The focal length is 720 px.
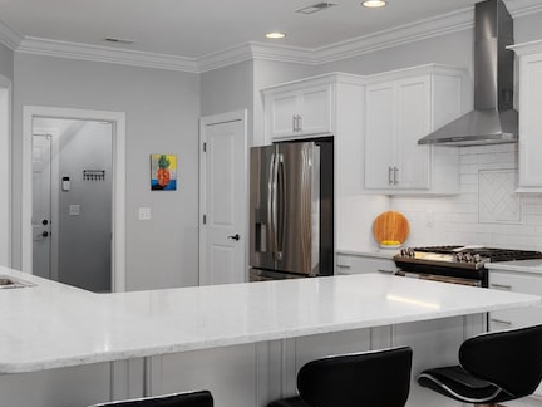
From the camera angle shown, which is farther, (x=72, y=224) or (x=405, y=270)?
(x=72, y=224)

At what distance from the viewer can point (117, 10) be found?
16.9ft

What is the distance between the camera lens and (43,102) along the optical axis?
6259 millimetres

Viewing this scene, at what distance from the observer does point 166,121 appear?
6876mm

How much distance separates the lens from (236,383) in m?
2.48

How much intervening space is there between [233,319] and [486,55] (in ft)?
11.0

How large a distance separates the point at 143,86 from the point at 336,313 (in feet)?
15.7

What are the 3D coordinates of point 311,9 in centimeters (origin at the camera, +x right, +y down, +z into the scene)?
(29, -137, 510)

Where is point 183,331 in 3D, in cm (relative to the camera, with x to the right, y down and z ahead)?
(-25, 37, 210)

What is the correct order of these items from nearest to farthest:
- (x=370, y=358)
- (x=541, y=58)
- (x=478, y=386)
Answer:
(x=370, y=358)
(x=478, y=386)
(x=541, y=58)

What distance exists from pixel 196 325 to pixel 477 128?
10.3ft

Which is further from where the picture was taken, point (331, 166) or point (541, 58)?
point (331, 166)

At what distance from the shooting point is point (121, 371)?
2.24 meters

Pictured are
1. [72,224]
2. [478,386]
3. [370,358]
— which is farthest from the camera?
[72,224]

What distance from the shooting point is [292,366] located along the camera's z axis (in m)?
2.61

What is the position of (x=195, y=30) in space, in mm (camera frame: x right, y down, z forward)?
(-607, -1380, 5764)

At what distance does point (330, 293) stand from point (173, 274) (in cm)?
421

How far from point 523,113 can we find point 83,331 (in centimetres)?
334

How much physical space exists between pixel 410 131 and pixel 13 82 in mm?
3352

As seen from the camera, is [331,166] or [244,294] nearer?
[244,294]

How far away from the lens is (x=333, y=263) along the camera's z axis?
5.65 meters

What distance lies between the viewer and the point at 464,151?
5.26m

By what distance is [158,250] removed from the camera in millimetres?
6852
